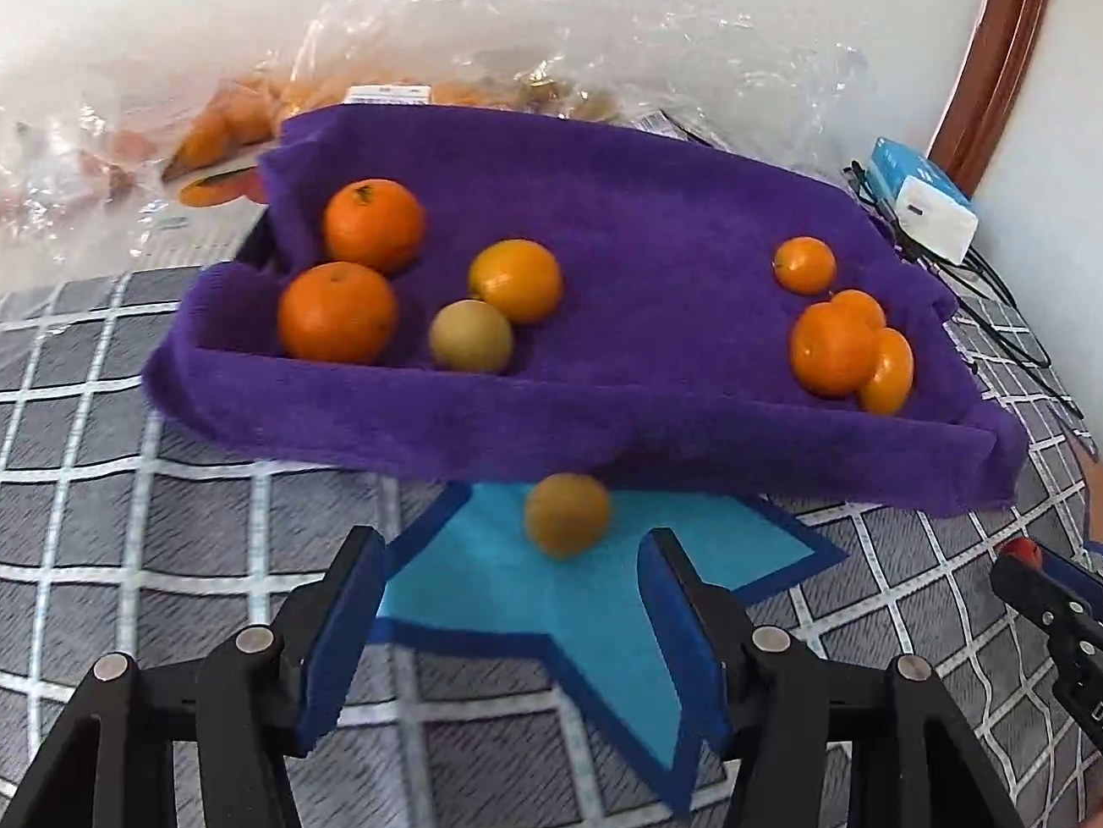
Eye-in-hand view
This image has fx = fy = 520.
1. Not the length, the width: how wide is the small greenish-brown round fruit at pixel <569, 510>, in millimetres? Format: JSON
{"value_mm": 25}
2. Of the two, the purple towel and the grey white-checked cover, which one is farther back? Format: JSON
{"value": "purple towel"}
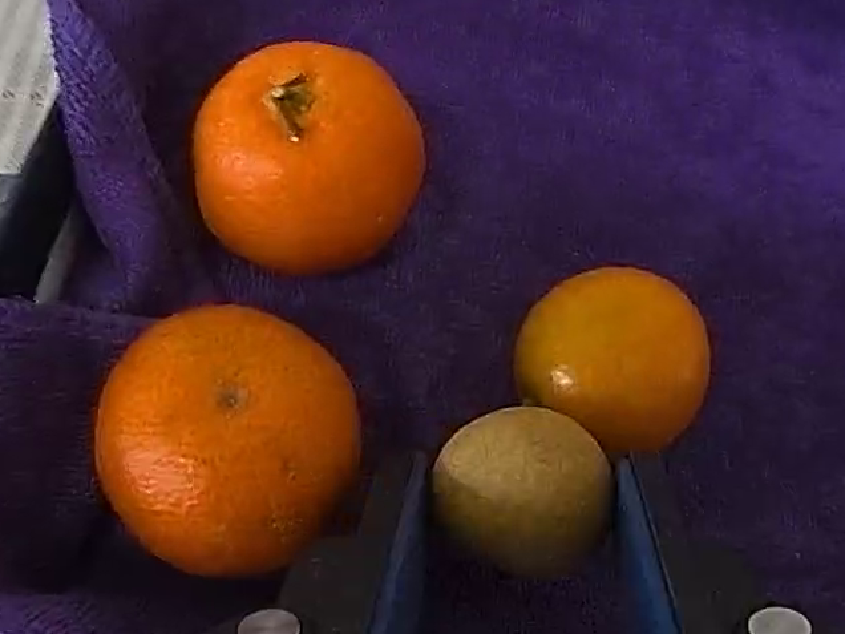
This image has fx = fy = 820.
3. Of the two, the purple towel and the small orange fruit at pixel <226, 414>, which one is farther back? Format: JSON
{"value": "purple towel"}
